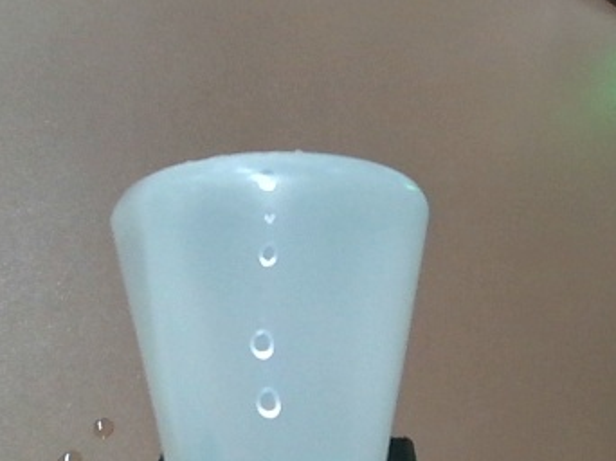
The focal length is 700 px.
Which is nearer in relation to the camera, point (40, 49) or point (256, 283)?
point (256, 283)

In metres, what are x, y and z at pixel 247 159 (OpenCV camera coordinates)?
(-0.012, -0.014, 0.139)

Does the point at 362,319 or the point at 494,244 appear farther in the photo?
the point at 494,244

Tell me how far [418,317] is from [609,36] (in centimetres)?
28.4

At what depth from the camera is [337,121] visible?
0.422 meters

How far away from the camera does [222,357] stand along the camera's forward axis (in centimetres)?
13.4

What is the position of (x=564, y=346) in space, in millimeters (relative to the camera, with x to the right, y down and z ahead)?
(149, 68, 400)

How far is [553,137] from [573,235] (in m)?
0.070

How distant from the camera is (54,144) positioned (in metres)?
0.373

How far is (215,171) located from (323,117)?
0.953 feet

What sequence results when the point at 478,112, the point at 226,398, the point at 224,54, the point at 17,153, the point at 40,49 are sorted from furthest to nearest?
the point at 478,112, the point at 224,54, the point at 40,49, the point at 17,153, the point at 226,398

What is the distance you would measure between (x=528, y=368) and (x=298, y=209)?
0.972 ft

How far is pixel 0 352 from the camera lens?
12.90 inches

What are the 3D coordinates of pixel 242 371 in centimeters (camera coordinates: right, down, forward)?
(-1.2, 2.7, 13.2)

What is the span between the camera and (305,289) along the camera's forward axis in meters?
0.133

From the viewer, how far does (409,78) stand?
1.474 ft

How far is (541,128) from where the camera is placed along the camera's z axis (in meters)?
0.460

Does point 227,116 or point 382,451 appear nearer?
point 382,451

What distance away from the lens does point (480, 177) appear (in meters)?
0.432

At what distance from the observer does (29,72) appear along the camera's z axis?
0.386m

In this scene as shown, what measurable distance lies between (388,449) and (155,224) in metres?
0.067

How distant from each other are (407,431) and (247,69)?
22.8cm

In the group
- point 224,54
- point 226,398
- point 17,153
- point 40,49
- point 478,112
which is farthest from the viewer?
point 478,112
